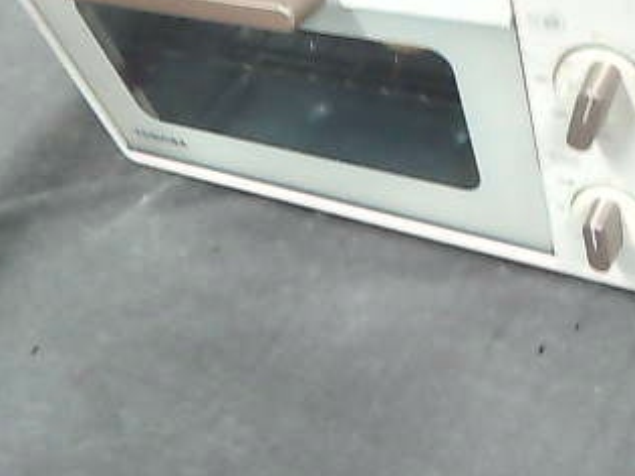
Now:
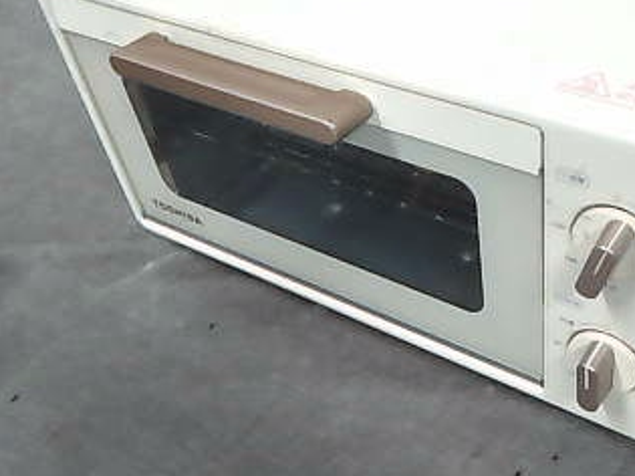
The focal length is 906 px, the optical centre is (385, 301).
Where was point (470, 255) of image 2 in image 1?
[463, 134]
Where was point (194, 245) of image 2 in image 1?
[183, 170]
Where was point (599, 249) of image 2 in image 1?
[584, 95]
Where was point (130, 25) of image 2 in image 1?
out of view
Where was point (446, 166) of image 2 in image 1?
[415, 36]
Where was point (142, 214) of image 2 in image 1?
[126, 147]
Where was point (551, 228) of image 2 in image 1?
[533, 83]
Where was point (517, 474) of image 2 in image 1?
[540, 350]
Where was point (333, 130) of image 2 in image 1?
[289, 15]
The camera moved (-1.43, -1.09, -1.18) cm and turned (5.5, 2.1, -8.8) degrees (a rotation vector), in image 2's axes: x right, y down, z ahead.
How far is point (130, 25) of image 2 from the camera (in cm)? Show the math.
Match in image 1: out of view, so can't triangulate
Depth by eye ≈ 45.1 cm
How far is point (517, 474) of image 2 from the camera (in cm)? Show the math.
Match in image 1: (540, 350)
Lens distortion: small
Without the rotation = (540, 350) rotated by (-5.5, -2.1, 8.8) degrees = (492, 458)
Parallax in x = 492 - 517 = -25 px
Pixels from centre = 492 - 385 = 107 px
Depth = (focal length * move right - pixels from centre * move ahead) / parallax = (906 * (-1.43) - 107 * (-1.18)) / (-25) = (-1295.58 - (-126.26)) / (-25) = -1169.32 / (-25) = 46.8 cm
